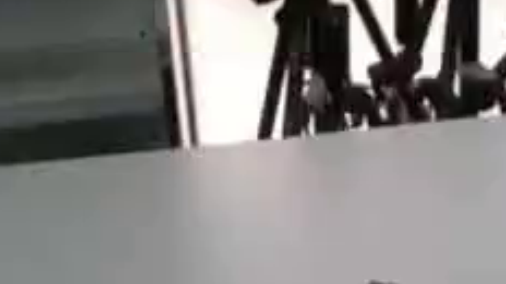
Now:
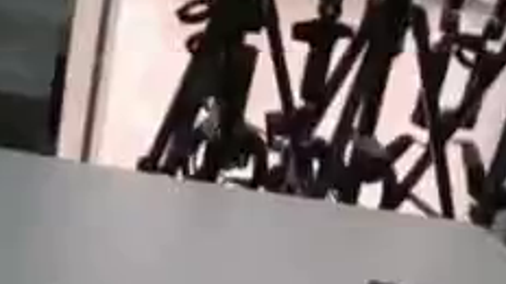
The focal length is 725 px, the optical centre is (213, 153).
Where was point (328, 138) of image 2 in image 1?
[434, 76]
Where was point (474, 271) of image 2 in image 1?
out of view
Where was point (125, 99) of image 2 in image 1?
[221, 95]
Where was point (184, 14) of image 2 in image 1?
out of view
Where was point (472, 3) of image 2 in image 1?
out of view
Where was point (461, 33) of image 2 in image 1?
out of view
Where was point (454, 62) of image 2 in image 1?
out of view
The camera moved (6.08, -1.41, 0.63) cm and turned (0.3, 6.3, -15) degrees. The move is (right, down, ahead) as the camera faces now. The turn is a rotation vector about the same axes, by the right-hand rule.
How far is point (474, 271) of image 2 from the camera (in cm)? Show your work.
Match in image 1: out of view, so can't triangulate
Depth by eye ≈ 52.3 cm
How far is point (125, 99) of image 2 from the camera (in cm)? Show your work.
Match in image 1: (221, 95)
Lens distortion: small
With the camera's turn undone = (221, 95) rotated by (-0.3, -6.3, 15) degrees = (156, 92)
Parallax in x = 156 - 125 = 31 px
Pixels from centre = 156 - 213 = -57 px
Depth = (focal length × move right - pixels from centre × move ahead) / parallax = (725 × 6.08 - (-57) × 0.63) / 31 = (4408 - (-35.91)) / 31 = 4443.91 / 31 = 143.4 cm
